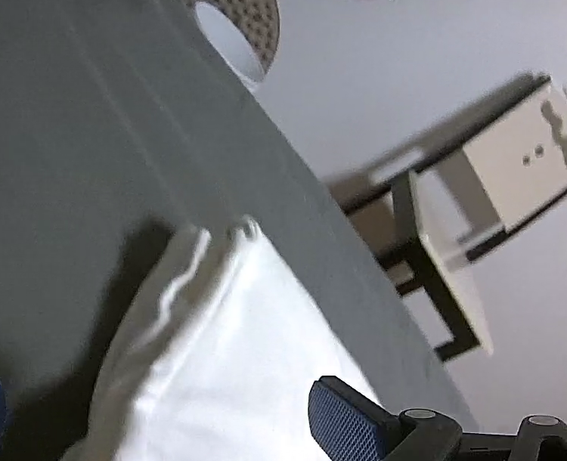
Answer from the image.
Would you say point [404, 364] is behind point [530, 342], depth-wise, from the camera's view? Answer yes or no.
no
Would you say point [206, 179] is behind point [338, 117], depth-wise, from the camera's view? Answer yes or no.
no
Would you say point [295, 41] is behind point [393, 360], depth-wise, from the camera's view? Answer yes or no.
yes
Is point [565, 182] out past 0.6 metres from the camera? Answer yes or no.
yes
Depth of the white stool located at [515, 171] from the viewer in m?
1.54 metres
